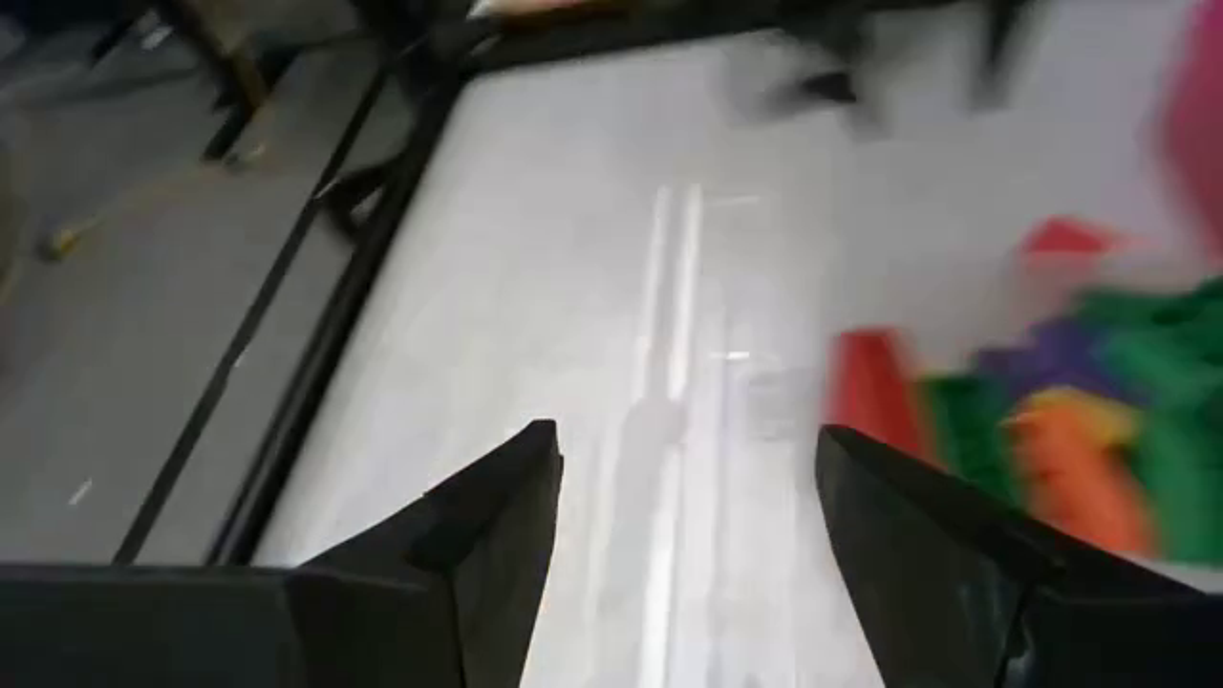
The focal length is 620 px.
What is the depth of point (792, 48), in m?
0.485
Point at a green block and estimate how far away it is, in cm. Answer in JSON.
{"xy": [965, 400], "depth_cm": 24.5}
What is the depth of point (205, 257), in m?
2.298
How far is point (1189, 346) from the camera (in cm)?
21.1
